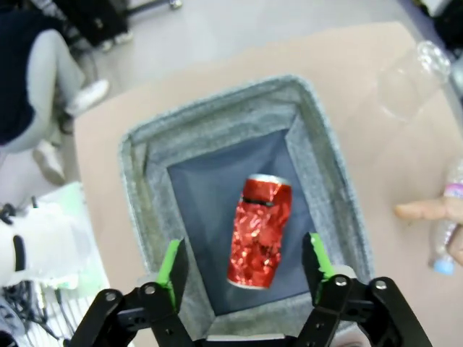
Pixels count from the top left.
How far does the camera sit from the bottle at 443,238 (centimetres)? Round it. 28 centimetres, roughly.
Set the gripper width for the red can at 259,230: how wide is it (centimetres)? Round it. 6 centimetres, roughly.
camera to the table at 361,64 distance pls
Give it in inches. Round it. Estimated at 14 inches.
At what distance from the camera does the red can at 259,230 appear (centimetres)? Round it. I'd estimate 28 centimetres.
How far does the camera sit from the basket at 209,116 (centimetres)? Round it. Maybe 31 centimetres.
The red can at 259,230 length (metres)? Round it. I'd guess 0.12 metres.
